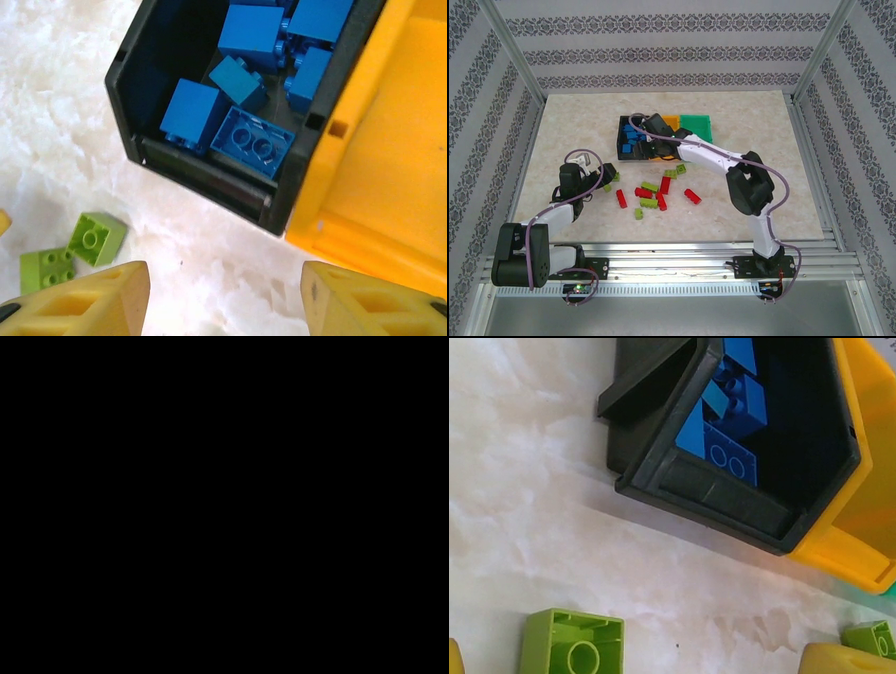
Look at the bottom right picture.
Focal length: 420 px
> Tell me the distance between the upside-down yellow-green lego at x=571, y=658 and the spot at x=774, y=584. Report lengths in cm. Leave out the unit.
17
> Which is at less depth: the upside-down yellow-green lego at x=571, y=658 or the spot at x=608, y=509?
upside-down yellow-green lego at x=571, y=658
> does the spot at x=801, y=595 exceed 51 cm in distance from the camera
No.
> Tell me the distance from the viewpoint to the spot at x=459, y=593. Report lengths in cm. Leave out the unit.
14
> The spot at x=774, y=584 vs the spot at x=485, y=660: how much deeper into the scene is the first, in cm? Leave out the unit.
14
